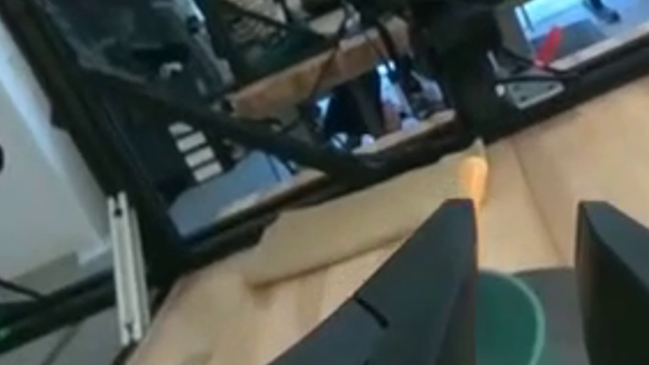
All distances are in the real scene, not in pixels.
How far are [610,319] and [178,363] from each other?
1.937ft

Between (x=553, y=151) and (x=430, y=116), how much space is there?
20.1 centimetres

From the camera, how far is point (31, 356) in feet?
2.704

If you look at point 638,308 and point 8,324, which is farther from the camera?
point 8,324

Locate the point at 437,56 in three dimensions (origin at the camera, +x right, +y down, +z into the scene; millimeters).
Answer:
(111, -123, 724)

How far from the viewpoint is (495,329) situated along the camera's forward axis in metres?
0.364

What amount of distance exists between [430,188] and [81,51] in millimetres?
414

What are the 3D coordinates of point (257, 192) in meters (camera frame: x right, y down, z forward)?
(-0.075, 0.011, 0.929)

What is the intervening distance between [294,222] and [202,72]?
63.64 inches

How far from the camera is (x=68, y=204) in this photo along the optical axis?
13.943 feet

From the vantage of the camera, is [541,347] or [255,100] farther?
[255,100]

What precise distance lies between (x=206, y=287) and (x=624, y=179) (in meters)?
0.418

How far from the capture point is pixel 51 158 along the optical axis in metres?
4.183

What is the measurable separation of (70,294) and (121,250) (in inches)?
4.18

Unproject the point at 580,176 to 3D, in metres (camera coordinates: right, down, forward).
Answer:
(0.207, -0.003, 0.588)

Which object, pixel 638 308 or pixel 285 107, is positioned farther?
pixel 285 107

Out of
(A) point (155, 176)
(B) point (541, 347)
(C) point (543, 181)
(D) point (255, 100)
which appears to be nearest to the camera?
(B) point (541, 347)

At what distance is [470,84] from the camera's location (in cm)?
73.6

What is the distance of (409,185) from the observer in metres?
0.734

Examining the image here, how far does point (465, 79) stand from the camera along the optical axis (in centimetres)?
73.5

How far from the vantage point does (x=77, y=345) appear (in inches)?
30.70

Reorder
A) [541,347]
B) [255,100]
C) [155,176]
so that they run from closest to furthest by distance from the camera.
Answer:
[541,347], [155,176], [255,100]

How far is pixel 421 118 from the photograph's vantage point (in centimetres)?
85.2
